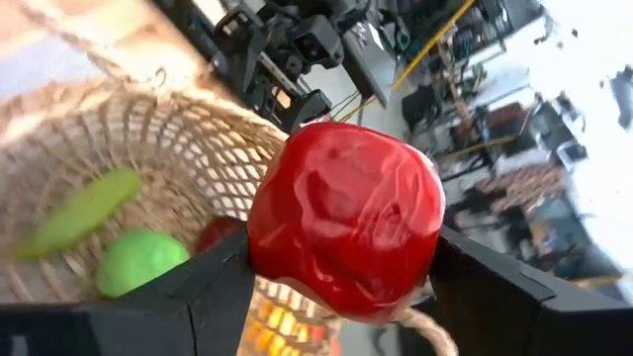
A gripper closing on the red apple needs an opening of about 5.3 cm.
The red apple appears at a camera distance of 8.3 cm.
